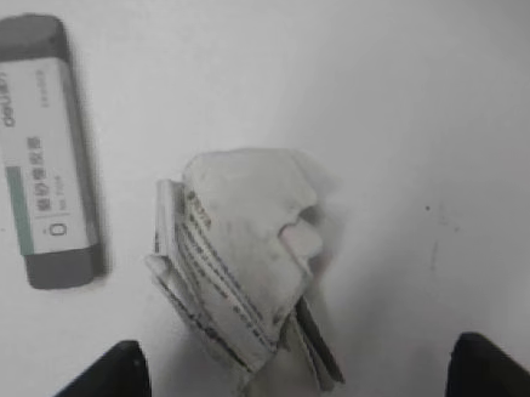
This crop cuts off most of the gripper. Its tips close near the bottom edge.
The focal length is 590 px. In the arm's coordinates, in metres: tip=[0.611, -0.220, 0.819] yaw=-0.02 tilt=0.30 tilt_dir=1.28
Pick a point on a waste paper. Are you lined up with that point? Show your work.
Waste paper: at (252, 296)
Spot straight below the gripper: (291, 347)
Error right in the picture ~ -0.010 m
Error up in the picture ~ 0.014 m
Picture right, in the arm's axes = (cos(yaw), sin(yaw)) = (cos(-0.02), sin(-0.02)) = (1.000, -0.020)
Picture up, in the arm's axes = (-sin(yaw), cos(yaw)) = (0.020, 1.000)
Move = error right * picture right + error up * picture up = -0.010 * (1.000, -0.020) + 0.014 * (0.020, 1.000) = (-0.010, 0.014) m
Target = tip + move = (0.611, -0.220) + (-0.010, 0.014) = (0.601, -0.206) m
Length of the move = sqrt((-0.010)**2 + 0.014**2) = 0.017 m
Lined up (within 0.02 m)? 0.017 < 0.02, so yes
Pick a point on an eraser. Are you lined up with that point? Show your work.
Eraser: at (40, 217)
Spot straight below the gripper: (291, 347)
Error right in the picture ~ -0.058 m
Error up in the picture ~ 0.034 m
Picture right, in the arm's axes = (cos(yaw), sin(yaw)) = (cos(-0.02), sin(-0.02)) = (1.000, -0.020)
Picture up, in the arm's axes = (-sin(yaw), cos(yaw)) = (0.020, 1.000)
Move = error right * picture right + error up * picture up = -0.058 * (1.000, -0.020) + 0.034 * (0.020, 1.000) = (-0.057, 0.035) m
Target = tip + move = (0.611, -0.220) + (-0.057, 0.035) = (0.554, -0.185) m
Length of the move = sqrt((-0.057)**2 + 0.035**2) = 0.067 m
Lined up (within 0.02 m)? 0.067 >= 0.02, so no
